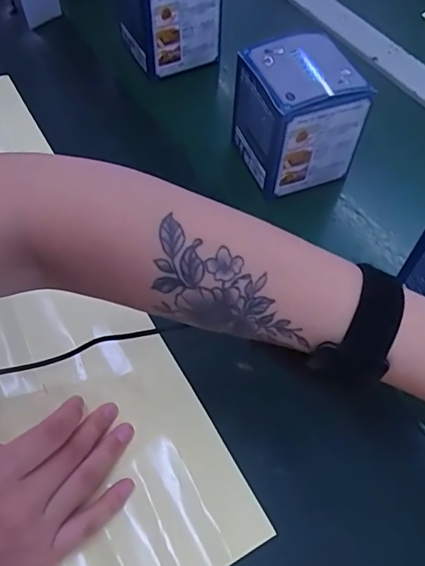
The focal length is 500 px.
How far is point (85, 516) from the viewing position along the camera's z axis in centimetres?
27.8

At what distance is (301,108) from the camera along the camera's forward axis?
0.370m

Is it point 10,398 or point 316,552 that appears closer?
point 316,552

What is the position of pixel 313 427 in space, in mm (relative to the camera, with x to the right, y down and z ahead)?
(66, 94, 323)

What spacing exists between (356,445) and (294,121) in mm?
233

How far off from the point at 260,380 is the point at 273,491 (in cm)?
6.7

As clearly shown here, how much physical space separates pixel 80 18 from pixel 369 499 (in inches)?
23.14

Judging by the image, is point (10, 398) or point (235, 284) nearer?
point (235, 284)

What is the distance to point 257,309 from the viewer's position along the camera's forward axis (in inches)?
8.92

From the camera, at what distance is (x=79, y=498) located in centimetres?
28.0

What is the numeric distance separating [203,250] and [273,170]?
22.1 cm

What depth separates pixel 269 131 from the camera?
38.7 centimetres

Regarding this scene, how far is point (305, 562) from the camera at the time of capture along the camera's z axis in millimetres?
283

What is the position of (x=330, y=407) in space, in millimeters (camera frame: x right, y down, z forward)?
(78, 82, 330)

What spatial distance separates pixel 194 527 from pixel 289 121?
0.282 meters

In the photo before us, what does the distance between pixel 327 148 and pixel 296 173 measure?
1.25 inches

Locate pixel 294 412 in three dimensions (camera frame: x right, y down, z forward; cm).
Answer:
(5.3, 8.4, 32.3)

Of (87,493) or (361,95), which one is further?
(361,95)

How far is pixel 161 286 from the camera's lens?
22.4 centimetres

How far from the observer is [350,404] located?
13.05 inches

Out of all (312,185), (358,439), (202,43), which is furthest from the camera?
(202,43)

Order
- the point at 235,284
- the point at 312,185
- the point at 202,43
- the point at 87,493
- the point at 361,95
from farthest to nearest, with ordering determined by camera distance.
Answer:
the point at 202,43, the point at 312,185, the point at 361,95, the point at 87,493, the point at 235,284

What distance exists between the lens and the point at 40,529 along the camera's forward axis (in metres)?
0.261
